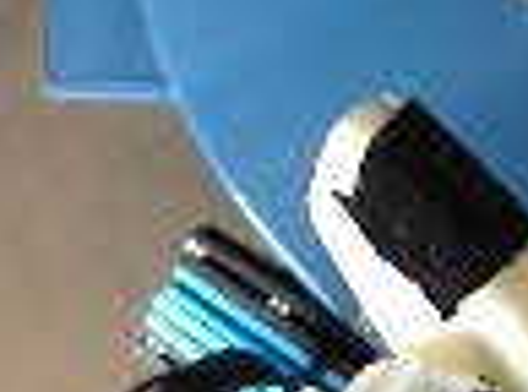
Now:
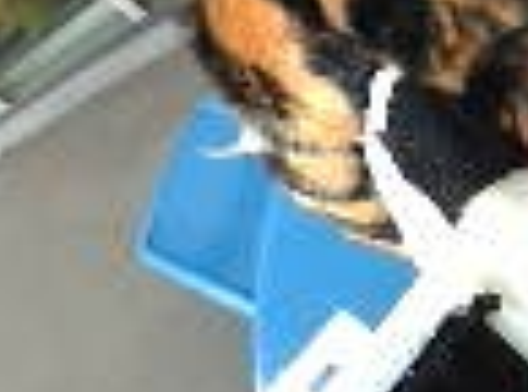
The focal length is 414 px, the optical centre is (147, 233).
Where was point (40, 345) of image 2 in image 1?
out of view
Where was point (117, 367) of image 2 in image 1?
[74, 244]
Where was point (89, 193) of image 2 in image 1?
out of view
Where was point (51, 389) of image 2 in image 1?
[21, 294]
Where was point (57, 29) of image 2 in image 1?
out of view
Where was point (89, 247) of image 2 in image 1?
[10, 140]
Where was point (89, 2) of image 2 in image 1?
out of view
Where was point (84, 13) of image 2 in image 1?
out of view
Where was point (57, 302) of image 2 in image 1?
out of view
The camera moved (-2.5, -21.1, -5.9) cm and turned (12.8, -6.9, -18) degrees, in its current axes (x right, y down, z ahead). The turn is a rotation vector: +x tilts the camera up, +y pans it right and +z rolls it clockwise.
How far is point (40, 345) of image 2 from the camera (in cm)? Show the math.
In image 1: out of view, so can't triangulate
Estimated depth ≈ 197.1 cm
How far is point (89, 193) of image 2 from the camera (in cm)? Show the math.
In image 1: out of view, so can't triangulate
Estimated depth ≈ 202.3 cm
